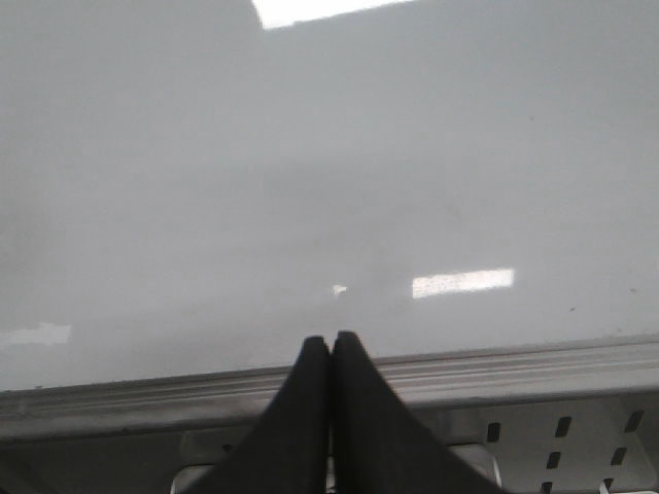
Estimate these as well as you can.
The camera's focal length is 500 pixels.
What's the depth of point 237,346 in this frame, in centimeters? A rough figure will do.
Around 20 cm.

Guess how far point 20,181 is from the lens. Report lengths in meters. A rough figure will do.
Around 0.21 m.

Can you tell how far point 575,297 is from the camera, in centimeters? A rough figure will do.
Around 18 cm.

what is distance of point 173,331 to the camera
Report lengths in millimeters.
Around 201 mm.

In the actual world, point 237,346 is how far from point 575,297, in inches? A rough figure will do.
Around 5 in.

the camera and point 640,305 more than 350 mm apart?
No.

